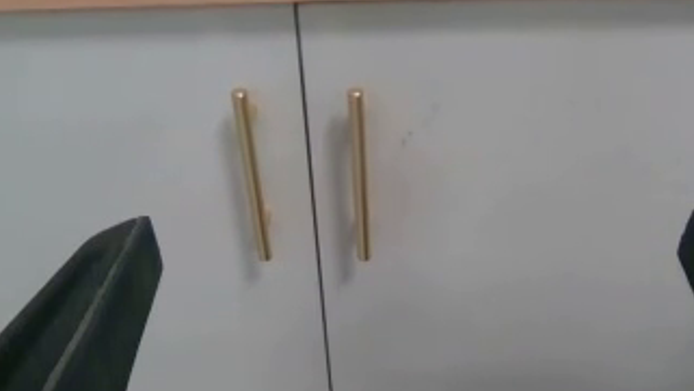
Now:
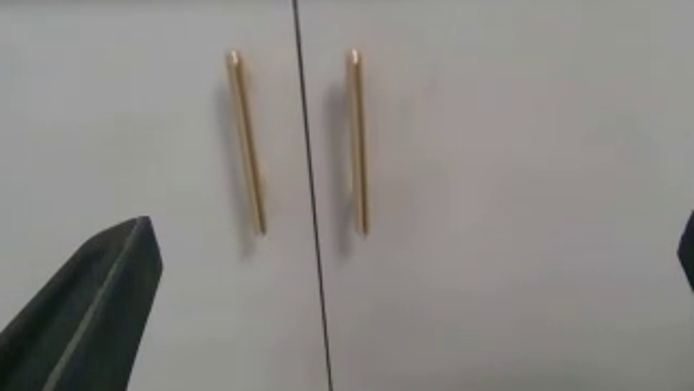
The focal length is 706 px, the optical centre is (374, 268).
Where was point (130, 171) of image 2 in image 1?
[138, 198]
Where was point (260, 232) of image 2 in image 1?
[265, 259]
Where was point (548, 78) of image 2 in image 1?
[544, 111]
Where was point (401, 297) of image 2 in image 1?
[401, 317]
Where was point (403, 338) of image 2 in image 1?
[403, 357]
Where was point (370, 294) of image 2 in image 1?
[371, 315]
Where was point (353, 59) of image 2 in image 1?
[355, 94]
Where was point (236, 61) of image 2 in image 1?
[242, 97]
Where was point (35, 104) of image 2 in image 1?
[46, 135]
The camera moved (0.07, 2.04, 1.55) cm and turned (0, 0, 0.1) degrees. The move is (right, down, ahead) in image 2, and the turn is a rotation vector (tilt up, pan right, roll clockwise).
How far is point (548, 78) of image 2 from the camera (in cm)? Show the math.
In image 1: (544, 111)
Lens distortion: small
Corrected for the turn = (544, 111) rotated by (0, 0, -0.1) degrees = (544, 111)
Parallax in y = 111 - 78 = 33 px
Pixels from centre = 111 - 268 = -157 px
Depth = (focal length × move down - pixels from centre × move ahead) / parallax = (706 × 2.04 - (-157) × 1.55) / 33 = (1440.24 - (-243.35)) / 33 = 1683.59 / 33 = 51.0 cm
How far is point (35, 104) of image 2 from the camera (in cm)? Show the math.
In image 1: (46, 135)
Lens distortion: small
Corrected for the turn = (46, 135) rotated by (0, 0, -0.1) degrees = (46, 136)
Parallax in y = 136 - 104 = 32 px
Pixels from centre = 136 - 268 = -132 px
Depth = (focal length × move down - pixels from centre × move ahead) / parallax = (706 × 2.04 - (-132) × 1.55) / 32 = (1440.24 - (-204.6)) / 32 = 1644.84 / 32 = 51.4 cm
